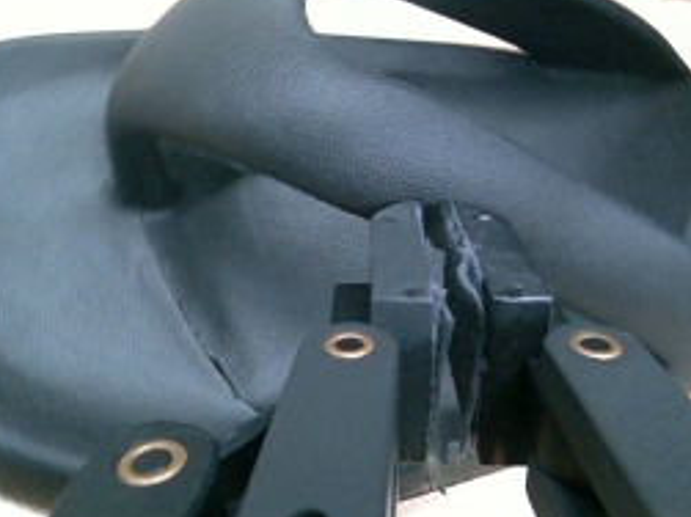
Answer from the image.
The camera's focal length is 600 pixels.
(1) Is the camera more than 300 mm away from the point at [139, 276]?
A: Yes
B: No
Solution: B
(2) Any idea how far the point at [177, 309] is from the point at [235, 237]?
A: 40 mm
B: 19 mm
C: 5 mm
D: 9 mm
Solution: B
(3) In this picture, how far from the camera is the point at [334, 226]?
A: 140 mm
B: 83 mm
C: 49 mm
Solution: A
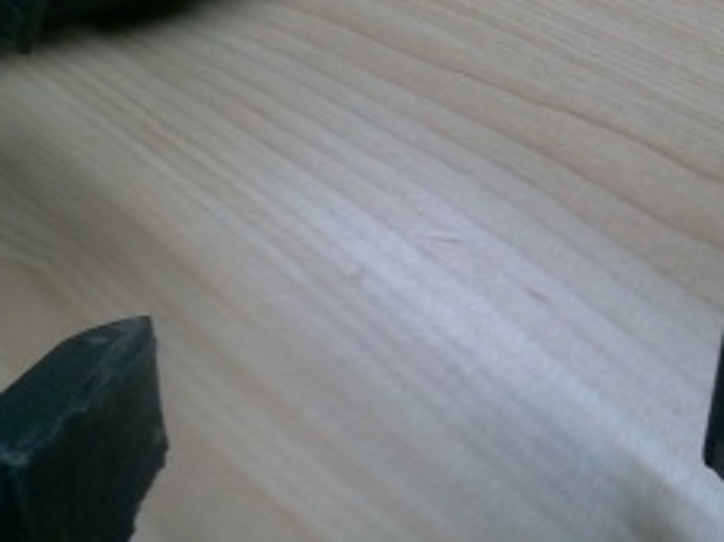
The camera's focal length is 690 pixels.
(4) Is the camera more than 100 mm away from the point at [298, 521]?
A: No
B: Yes
Solution: B
(5) Any idea how far the point at [97, 253] is from the point at [346, 81]?
A: 140 mm
B: 82 mm
Solution: B
(6) In this picture, how far from the camera is the point at [295, 492]?
A: 95 mm
B: 63 mm
C: 143 mm
D: 216 mm
Solution: C
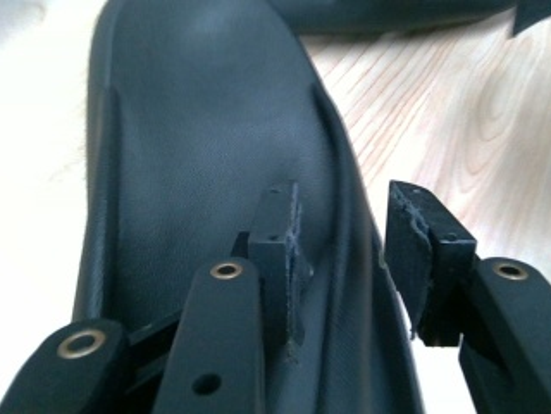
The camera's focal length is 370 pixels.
(7) Is the camera more than 92 mm away from the point at [396, 161]?
A: No
B: Yes
Solution: B
(8) Any idea how far the point at [445, 42] is from the point at [396, 161]?
A: 519 mm
B: 243 mm
C: 1108 mm
D: 114 mm
Solution: D
(9) In this picture, how far from the camera is the point at [405, 31]?
A: 241 mm
B: 524 mm
Solution: A
